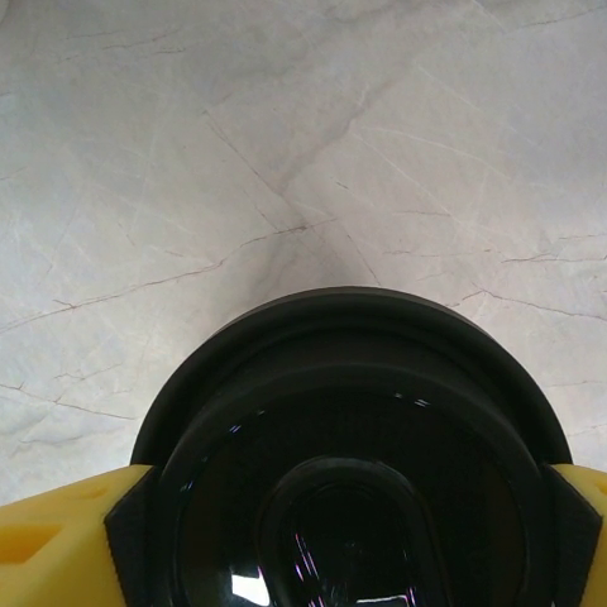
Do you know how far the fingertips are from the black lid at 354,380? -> 26 mm
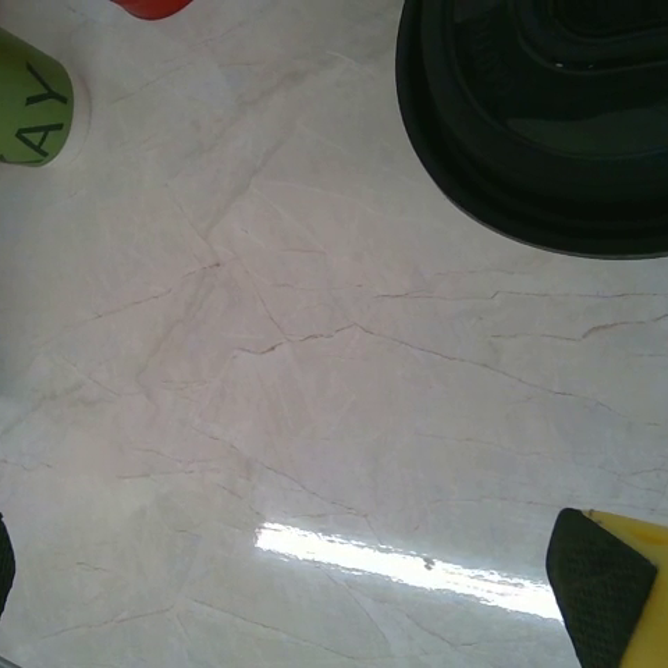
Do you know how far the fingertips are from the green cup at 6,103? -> 285 mm
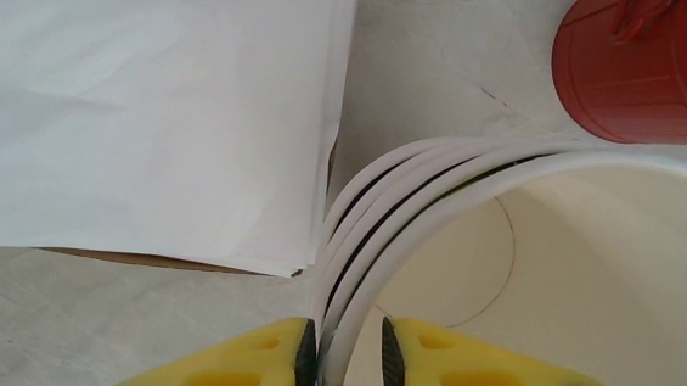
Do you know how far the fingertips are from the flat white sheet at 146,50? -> 150 mm
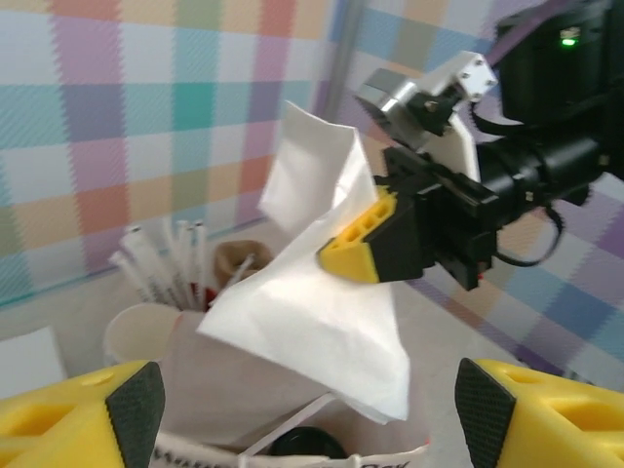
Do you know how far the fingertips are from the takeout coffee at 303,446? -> 352 mm
